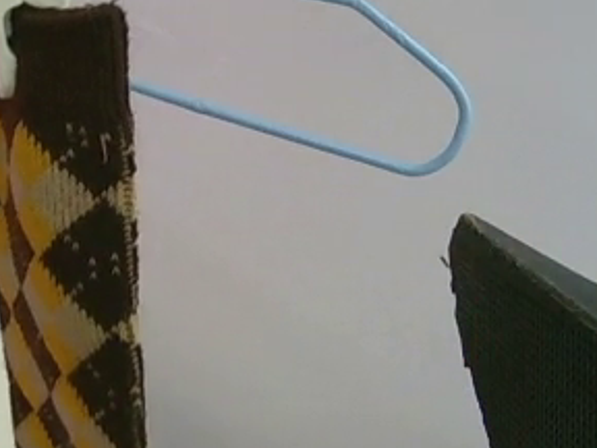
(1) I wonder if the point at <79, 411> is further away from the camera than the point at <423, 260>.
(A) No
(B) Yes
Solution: A
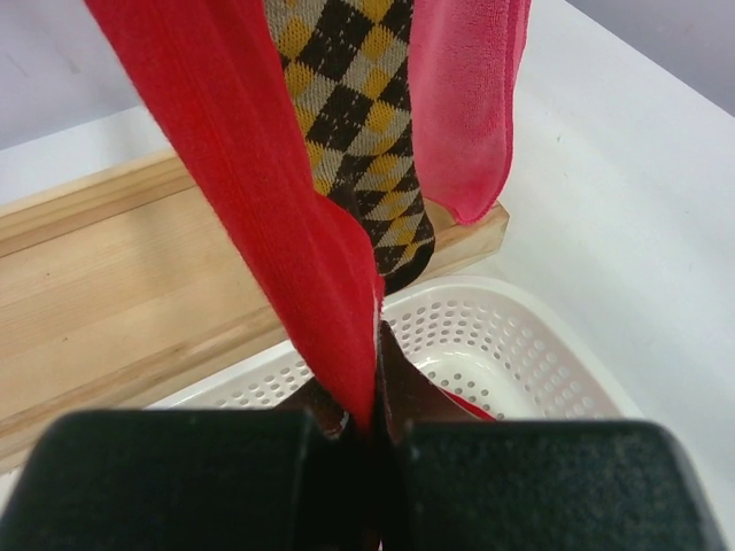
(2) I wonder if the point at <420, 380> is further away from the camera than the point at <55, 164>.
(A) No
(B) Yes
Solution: A
